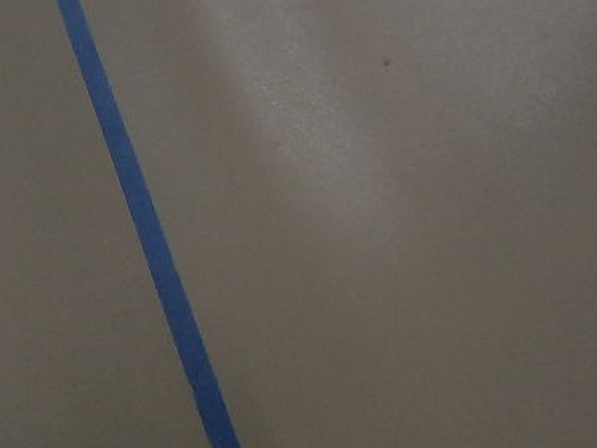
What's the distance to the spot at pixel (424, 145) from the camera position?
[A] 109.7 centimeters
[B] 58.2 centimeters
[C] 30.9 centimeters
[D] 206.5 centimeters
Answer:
[C] 30.9 centimeters
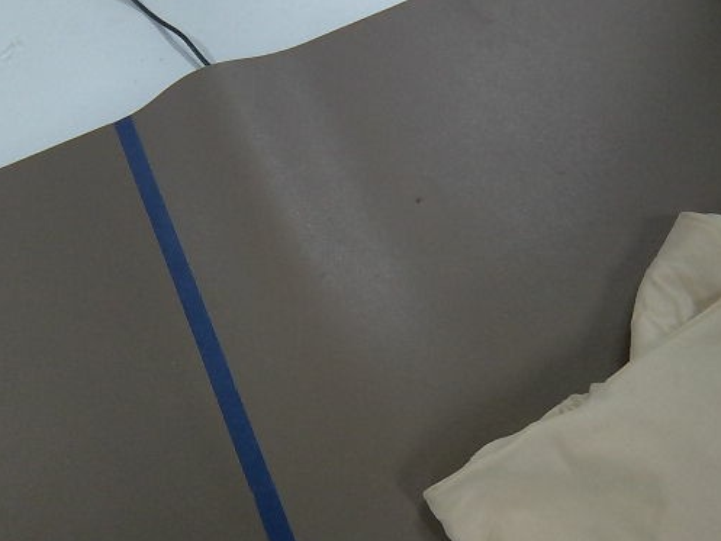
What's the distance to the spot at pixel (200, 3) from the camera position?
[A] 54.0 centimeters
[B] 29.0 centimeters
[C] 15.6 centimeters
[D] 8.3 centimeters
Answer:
[A] 54.0 centimeters
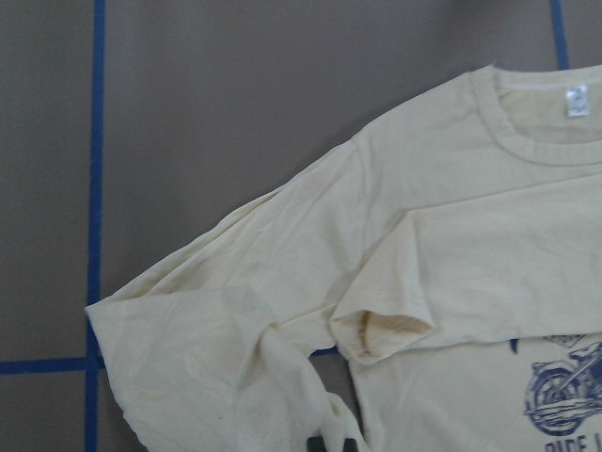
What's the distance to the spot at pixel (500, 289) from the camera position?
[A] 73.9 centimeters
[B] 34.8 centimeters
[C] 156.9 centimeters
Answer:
[B] 34.8 centimeters
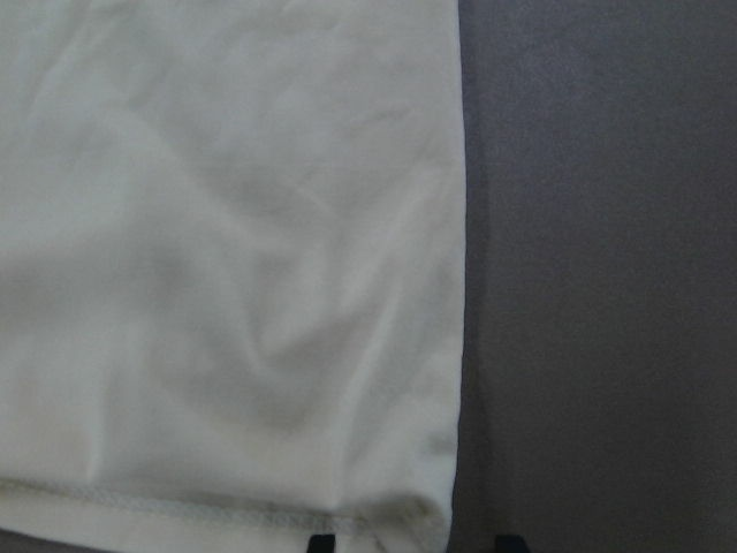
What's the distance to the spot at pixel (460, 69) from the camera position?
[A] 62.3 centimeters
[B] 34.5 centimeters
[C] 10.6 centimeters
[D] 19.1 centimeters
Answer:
[D] 19.1 centimeters
